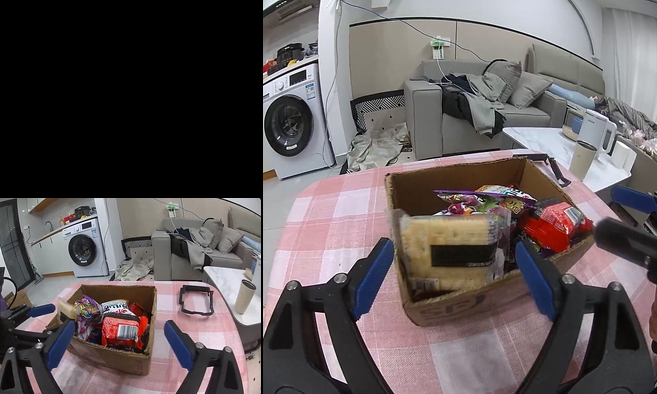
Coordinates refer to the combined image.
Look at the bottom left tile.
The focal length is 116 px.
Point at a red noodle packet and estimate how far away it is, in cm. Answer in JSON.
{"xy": [121, 327], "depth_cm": 16.5}
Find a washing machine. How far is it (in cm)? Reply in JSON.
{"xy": [84, 248], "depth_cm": 178.1}
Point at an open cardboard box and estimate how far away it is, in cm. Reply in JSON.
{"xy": [114, 357], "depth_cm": 16.3}
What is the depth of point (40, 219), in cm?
212.5
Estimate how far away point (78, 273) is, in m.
2.095
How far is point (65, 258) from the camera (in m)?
2.004
